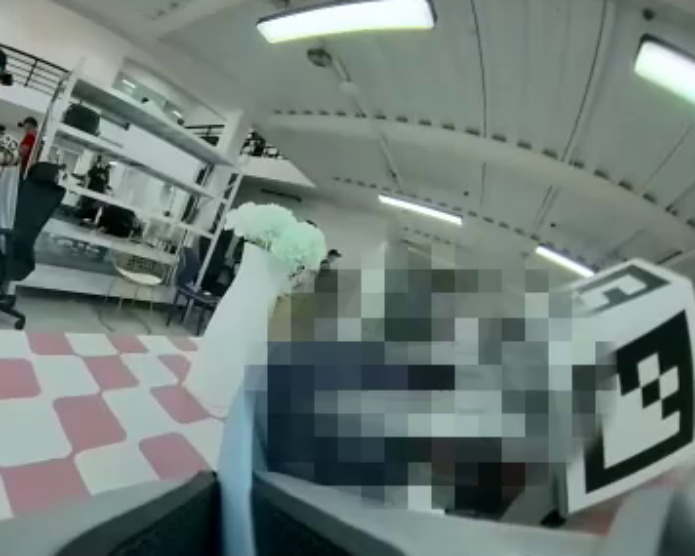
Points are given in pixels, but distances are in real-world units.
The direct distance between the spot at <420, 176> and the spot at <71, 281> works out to 13.5 feet.
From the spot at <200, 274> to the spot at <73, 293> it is 4.5 feet.
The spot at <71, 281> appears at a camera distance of 6.0 feet.
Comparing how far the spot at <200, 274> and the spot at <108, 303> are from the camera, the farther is the spot at <200, 274>.
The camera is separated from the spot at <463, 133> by 9.7 feet.
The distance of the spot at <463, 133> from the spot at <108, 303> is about 12.7 feet.
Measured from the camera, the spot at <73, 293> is 6.5 feet away.
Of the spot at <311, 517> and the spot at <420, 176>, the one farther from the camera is the spot at <420, 176>.
